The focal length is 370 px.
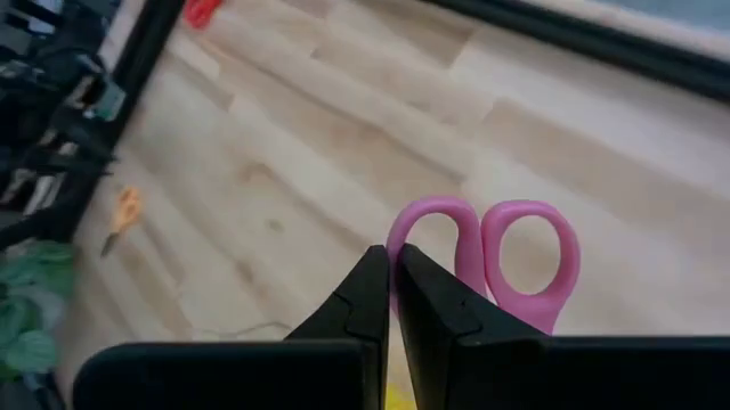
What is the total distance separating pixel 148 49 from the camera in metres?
0.567

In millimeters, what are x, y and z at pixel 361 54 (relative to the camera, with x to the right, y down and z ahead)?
(-2, -157, 392)

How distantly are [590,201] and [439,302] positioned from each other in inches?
10.07

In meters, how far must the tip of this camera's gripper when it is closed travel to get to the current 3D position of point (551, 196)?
0.227

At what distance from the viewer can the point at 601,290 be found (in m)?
0.265

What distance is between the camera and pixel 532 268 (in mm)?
288

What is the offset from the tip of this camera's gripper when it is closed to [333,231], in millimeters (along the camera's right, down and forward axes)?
(-40, 11, 269)

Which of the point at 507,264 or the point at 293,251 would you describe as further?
the point at 293,251

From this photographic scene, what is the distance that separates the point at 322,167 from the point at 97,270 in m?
0.437

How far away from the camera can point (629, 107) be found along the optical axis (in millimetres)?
272

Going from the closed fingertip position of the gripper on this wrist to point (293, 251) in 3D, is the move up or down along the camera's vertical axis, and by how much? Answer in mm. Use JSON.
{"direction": "down", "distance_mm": 33}

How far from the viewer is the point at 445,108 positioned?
0.340m

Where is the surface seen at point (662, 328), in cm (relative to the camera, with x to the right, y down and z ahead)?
(20.0, 8.4, 24.6)

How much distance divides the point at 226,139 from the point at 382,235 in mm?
254

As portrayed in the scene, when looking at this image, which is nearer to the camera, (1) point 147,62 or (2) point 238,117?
(2) point 238,117

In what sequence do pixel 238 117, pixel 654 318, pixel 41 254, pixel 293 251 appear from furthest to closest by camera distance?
pixel 41 254, pixel 238 117, pixel 293 251, pixel 654 318

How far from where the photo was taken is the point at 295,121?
42.2 cm

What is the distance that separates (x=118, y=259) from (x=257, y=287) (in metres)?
0.285

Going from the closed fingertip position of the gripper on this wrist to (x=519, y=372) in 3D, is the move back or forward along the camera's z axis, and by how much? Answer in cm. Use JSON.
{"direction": "back", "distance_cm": 6.7}

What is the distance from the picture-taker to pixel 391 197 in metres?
0.353

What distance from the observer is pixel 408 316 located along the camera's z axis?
9.2 centimetres

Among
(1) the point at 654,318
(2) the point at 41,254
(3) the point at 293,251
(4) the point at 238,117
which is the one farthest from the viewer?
(2) the point at 41,254

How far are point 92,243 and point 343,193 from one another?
1.549 feet

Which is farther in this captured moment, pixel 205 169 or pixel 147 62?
pixel 147 62

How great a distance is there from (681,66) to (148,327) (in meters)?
0.622

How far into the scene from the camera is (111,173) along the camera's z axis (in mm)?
594

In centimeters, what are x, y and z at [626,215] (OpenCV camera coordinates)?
(18.9, 0.9, 26.4)
